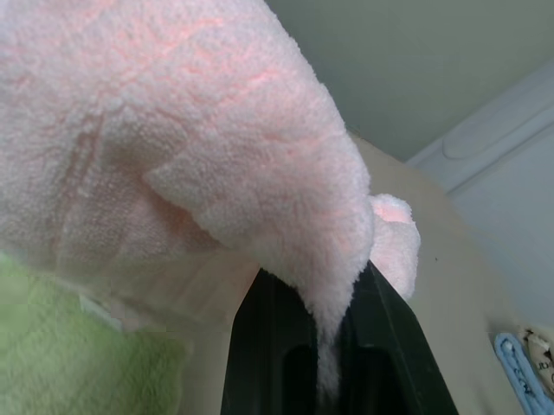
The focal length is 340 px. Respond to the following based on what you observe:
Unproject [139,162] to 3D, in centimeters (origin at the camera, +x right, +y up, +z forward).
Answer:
(-2.6, 0.9, 6.3)

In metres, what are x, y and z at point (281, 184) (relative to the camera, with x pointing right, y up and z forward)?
(0.001, 0.004, 0.062)

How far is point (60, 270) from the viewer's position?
85 mm

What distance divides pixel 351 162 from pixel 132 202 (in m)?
0.046

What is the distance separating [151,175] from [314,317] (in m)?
0.041

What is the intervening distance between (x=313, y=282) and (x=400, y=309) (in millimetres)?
17

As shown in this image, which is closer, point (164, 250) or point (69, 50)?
point (69, 50)

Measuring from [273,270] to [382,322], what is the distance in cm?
2.2

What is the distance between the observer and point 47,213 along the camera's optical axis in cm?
7.2

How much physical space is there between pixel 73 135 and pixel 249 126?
32 mm

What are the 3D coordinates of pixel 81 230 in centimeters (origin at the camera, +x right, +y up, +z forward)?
(-4.3, -0.5, 7.5)

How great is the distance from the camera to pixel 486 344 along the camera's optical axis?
57.3 centimetres

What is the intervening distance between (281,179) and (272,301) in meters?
0.022

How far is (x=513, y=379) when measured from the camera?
1.793 ft

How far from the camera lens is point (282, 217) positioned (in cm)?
6.3

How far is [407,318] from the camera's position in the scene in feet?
0.210

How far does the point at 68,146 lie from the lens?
63 mm

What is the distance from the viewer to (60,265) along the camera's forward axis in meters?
0.083

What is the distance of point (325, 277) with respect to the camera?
0.063m
